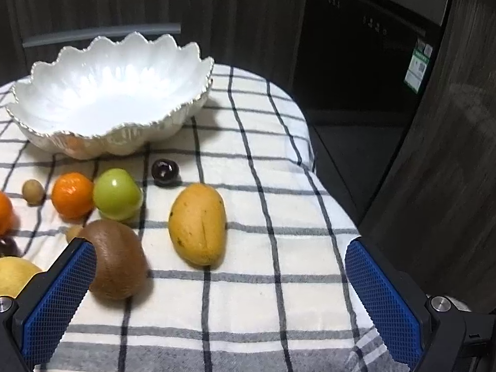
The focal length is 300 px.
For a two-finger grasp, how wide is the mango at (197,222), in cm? ~5.0 cm
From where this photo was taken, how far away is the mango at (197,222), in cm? ~24.4 cm
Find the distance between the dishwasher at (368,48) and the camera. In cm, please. ~56.6 cm
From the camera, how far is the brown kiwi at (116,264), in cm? ~19.5 cm
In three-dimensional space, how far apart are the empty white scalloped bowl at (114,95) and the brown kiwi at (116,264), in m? ~0.322 m
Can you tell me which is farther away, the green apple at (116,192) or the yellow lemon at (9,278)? the green apple
